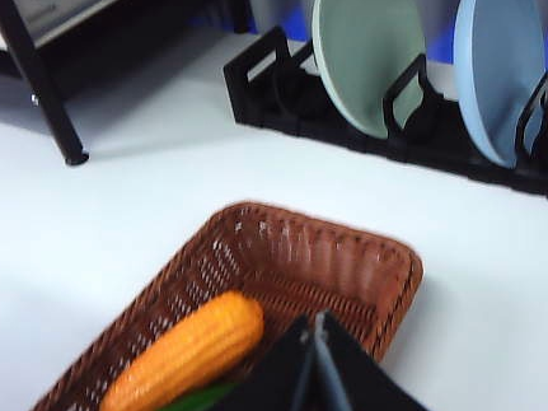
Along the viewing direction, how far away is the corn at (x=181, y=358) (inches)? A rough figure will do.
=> 16 in
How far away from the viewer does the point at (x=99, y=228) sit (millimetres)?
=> 629 mm
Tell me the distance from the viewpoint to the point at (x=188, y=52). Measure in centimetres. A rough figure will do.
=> 92 cm
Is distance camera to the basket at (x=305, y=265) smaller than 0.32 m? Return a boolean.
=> false
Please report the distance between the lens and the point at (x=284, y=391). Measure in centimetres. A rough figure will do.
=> 9 cm
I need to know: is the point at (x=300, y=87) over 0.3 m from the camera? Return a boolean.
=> true
